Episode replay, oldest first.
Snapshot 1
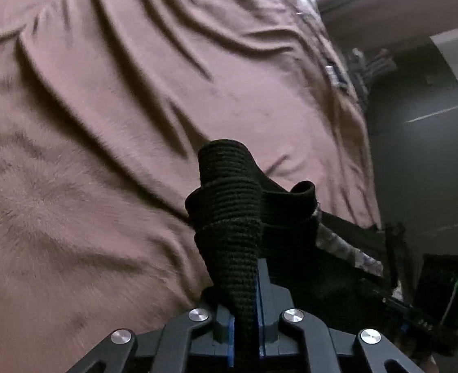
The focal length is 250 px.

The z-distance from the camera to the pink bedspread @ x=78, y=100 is 134 mm.
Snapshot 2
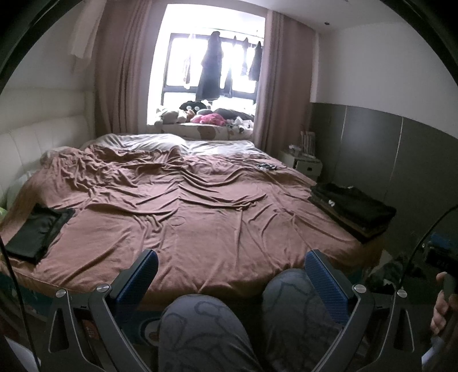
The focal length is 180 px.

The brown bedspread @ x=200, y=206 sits 603 mm from the camera.
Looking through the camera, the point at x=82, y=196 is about 548 mm away.
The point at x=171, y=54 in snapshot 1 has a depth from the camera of 213 mm.
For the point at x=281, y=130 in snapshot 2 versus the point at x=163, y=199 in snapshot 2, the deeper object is the point at x=281, y=130 in snapshot 2.
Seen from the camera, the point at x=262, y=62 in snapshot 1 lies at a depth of 346 mm.
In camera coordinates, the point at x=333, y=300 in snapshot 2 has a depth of 73 mm.
